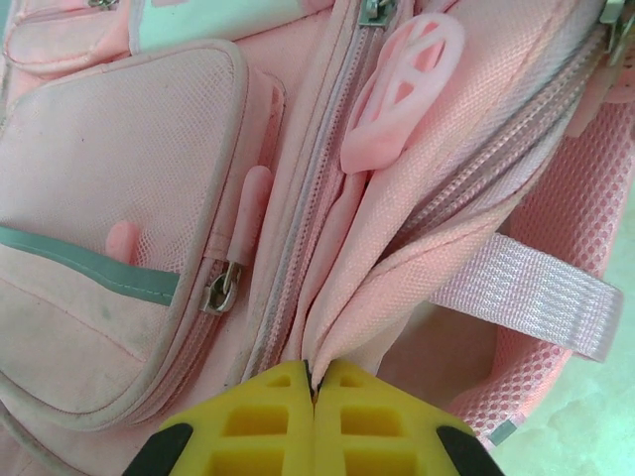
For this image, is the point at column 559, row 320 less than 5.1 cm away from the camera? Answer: No.
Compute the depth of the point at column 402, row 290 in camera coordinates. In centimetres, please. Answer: Roughly 8.8 cm.
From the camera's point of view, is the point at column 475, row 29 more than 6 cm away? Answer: Yes.
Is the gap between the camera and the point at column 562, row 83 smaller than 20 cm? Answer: Yes.
